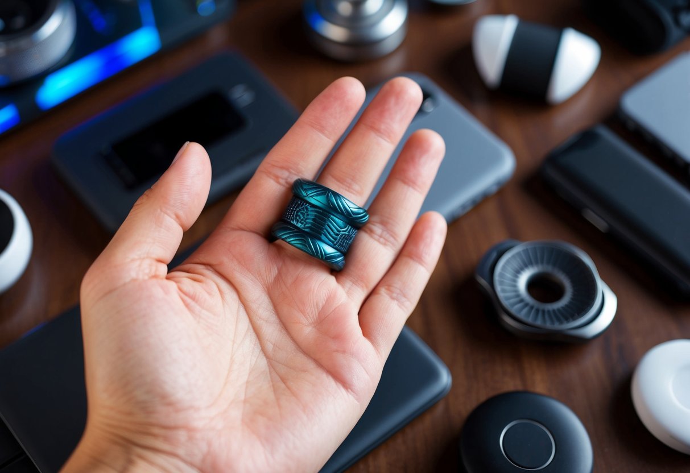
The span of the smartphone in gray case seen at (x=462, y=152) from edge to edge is 67 millimetres.
